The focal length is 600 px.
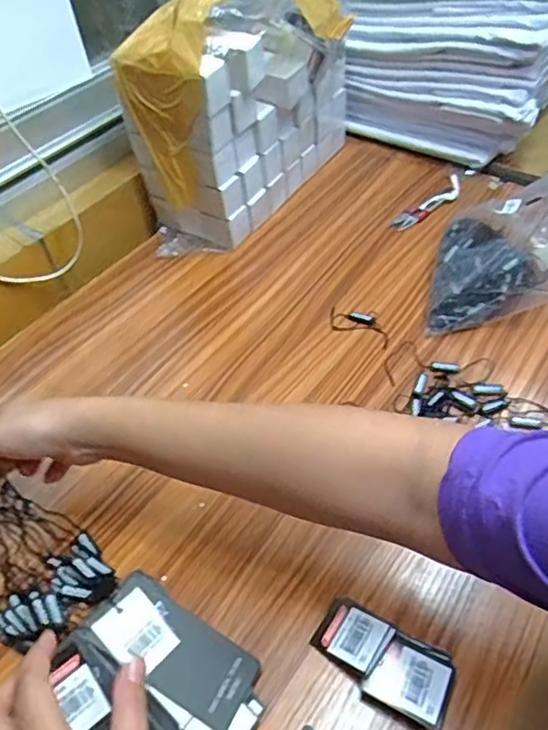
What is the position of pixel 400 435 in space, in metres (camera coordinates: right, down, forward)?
(0.070, 0.039, 0.336)

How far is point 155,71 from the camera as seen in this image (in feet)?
1.92

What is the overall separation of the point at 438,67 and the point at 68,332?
0.55 metres

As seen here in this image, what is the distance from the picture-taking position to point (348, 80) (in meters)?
0.81

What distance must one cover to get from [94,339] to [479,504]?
47.9 centimetres

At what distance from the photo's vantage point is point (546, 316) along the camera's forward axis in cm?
61.6

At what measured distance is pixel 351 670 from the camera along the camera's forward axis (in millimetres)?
414

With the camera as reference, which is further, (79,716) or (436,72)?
(436,72)

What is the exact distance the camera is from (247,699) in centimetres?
41.6

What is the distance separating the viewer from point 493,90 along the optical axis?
706 mm

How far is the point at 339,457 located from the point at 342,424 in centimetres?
2.1

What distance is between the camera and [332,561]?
48.8 cm

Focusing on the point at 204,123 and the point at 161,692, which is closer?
the point at 161,692

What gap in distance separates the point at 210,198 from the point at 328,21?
0.24 m

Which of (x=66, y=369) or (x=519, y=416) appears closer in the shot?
(x=519, y=416)

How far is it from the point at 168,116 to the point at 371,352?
327 mm

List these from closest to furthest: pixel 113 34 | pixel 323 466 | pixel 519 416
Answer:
pixel 323 466, pixel 519 416, pixel 113 34

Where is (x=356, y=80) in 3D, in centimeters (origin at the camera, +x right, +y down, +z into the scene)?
(11.4, -39.4, 80.3)

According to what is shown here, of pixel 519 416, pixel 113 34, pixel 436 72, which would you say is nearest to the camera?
pixel 519 416

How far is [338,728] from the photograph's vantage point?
15.90 inches

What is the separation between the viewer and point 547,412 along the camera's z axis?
1.772ft

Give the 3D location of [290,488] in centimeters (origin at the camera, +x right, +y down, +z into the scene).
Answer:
(1.0, 7.2, 35.9)

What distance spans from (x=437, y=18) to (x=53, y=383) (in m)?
0.62
